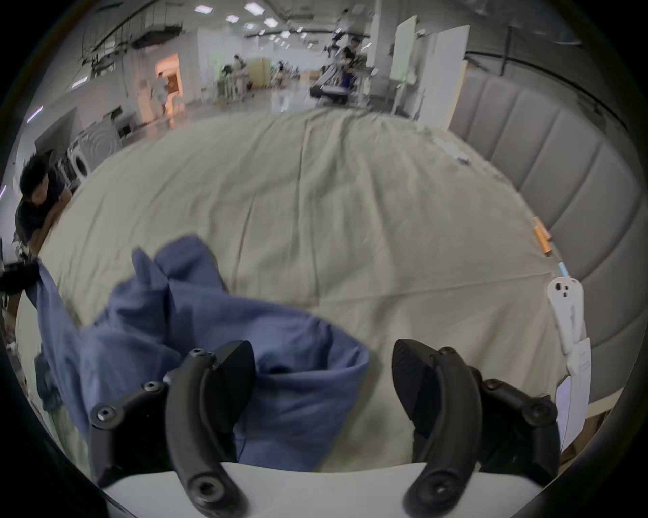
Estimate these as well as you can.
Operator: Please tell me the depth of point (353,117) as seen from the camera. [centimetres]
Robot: 43.5 cm
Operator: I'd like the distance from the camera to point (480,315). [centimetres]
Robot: 15.9 cm
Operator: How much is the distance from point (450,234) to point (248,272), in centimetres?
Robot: 25.0 cm
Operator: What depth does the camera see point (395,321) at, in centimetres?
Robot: 15.5 cm
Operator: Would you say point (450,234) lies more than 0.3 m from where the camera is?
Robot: nope
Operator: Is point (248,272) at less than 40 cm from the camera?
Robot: yep
